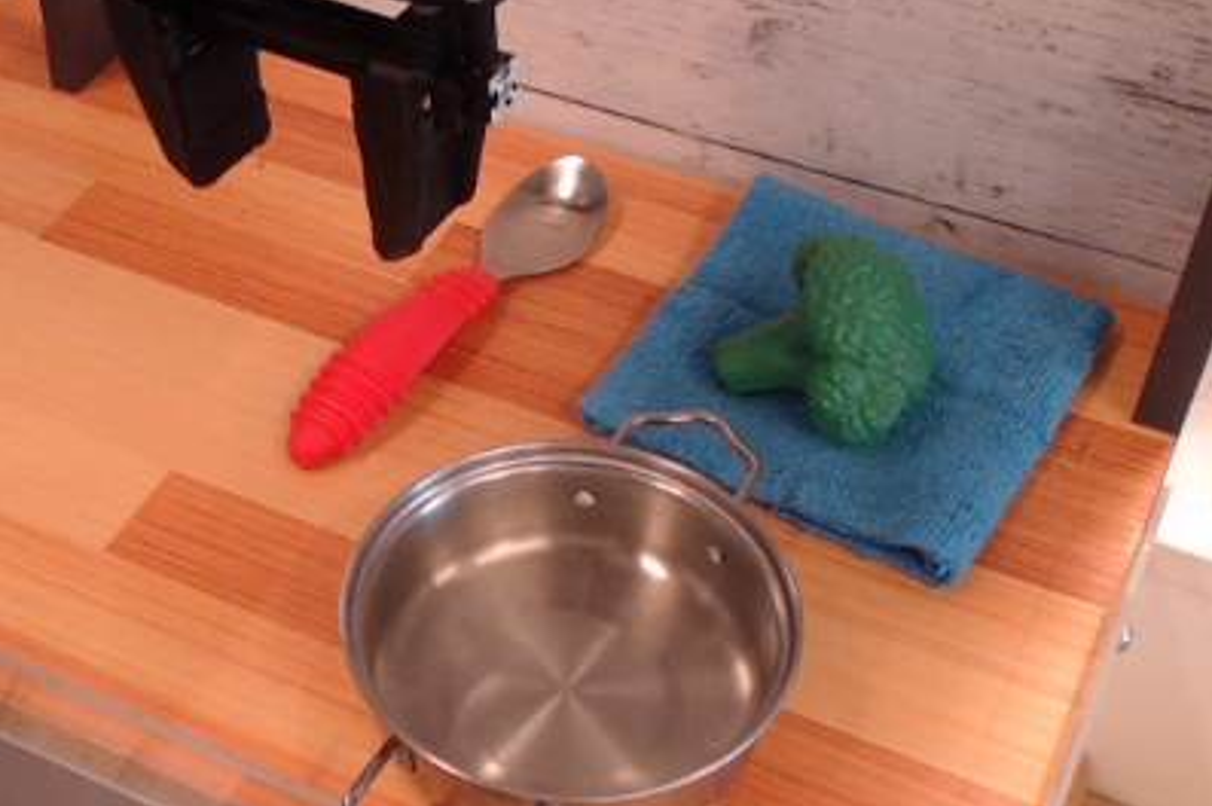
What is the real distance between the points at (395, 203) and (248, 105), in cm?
6.2
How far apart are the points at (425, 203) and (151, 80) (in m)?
0.068
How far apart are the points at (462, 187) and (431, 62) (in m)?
0.048
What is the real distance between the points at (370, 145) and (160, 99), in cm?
5.7
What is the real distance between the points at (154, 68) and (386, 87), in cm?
6.3
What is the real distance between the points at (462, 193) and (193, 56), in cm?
6.5
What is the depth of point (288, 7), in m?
0.369
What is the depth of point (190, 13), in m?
0.383
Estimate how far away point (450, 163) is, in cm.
38.3
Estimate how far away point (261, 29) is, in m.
0.373
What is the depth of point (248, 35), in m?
0.376
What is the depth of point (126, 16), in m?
0.380
